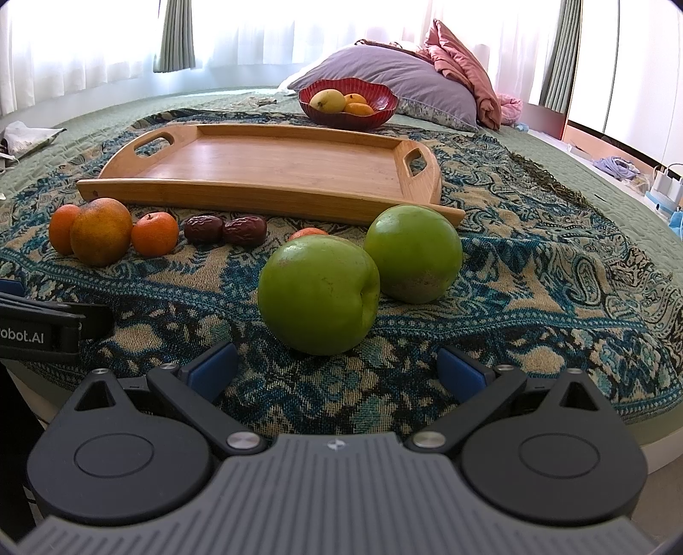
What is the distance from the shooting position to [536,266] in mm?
206

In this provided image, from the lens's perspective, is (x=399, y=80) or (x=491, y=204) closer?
(x=491, y=204)

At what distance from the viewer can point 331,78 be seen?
0.97 metres

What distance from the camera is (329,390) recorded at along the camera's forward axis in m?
0.13

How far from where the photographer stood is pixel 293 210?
0.816ft

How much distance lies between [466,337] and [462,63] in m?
1.18

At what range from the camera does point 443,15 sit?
3.976 ft

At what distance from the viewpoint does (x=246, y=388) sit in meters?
0.13

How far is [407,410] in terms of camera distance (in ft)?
0.42

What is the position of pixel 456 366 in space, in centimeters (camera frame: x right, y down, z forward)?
(4.4, 3.5, 11.0)

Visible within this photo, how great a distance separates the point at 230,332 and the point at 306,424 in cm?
6.3

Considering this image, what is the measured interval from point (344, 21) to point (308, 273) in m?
1.80

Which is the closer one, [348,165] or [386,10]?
[348,165]

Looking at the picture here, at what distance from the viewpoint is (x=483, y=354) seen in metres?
0.15

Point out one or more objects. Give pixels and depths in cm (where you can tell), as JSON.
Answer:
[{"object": "mandarin", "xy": [155, 234], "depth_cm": 18.6}, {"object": "grey pillow", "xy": [397, 86]}, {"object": "empty wooden tray", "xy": [273, 167], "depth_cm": 33.2}, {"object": "red bowl", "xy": [345, 121], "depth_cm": 57.8}]

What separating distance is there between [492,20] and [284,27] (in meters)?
1.15

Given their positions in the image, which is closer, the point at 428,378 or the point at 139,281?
the point at 428,378

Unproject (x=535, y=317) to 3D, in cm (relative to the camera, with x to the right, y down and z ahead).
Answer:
(12.3, 2.8, 17.1)
